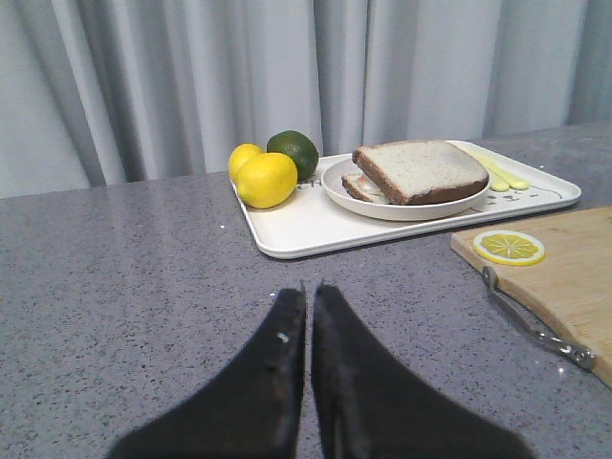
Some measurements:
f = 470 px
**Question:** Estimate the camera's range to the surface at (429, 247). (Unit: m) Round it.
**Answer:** 0.46 metres

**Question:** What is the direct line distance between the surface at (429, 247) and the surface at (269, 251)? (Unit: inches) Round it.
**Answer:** 6 inches

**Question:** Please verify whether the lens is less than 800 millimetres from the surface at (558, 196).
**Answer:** Yes

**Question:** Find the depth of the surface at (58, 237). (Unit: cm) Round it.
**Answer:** 53 centimetres

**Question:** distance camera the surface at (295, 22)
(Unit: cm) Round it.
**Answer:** 67 centimetres

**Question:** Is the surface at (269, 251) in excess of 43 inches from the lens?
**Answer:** No

